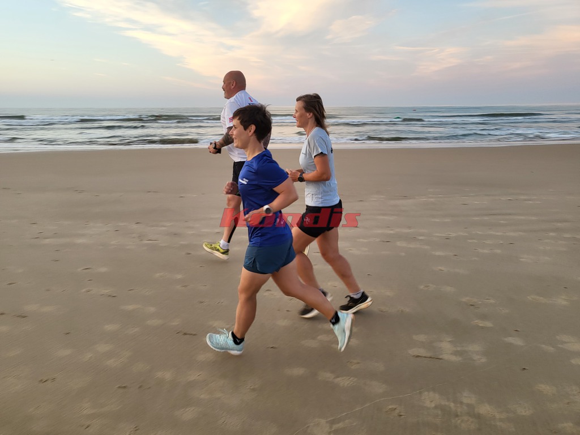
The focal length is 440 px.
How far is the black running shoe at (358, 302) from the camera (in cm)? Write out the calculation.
Opposite edges: (339, 309), (370, 296)
True size parallel to the image plane ≈ 25.3 cm
Apparent size = √((370 − 339)² + (309 − 296)²) = 34 px
Distance = focal length × true size ÷ apparent size = 440 × 25.3 ÷ 34 = 327.4 cm
